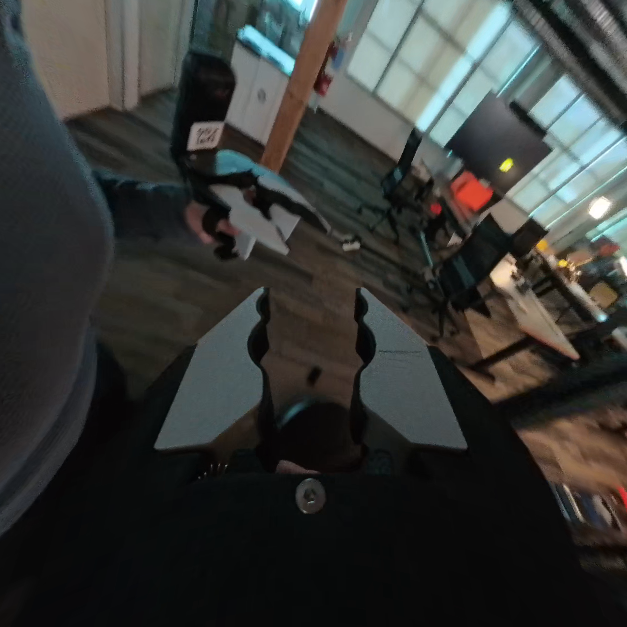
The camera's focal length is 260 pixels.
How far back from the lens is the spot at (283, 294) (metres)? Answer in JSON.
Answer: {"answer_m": 1.866}
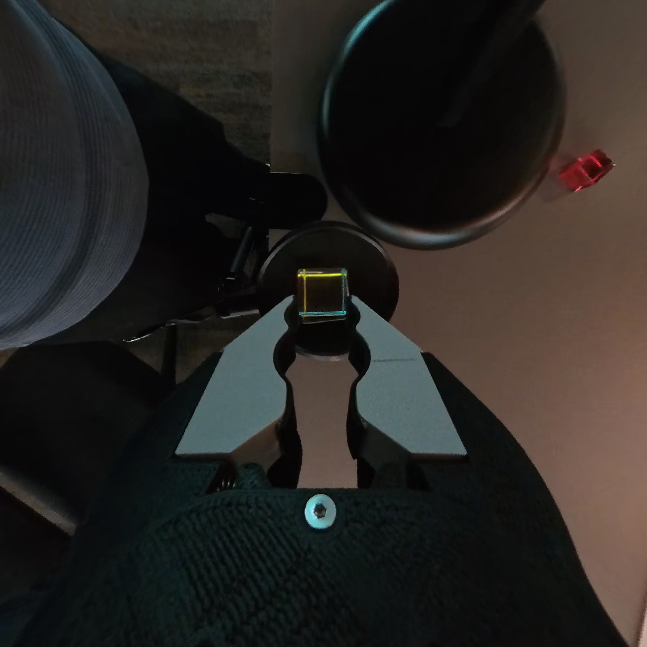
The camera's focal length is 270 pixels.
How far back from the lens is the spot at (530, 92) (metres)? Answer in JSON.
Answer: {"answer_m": 0.254}
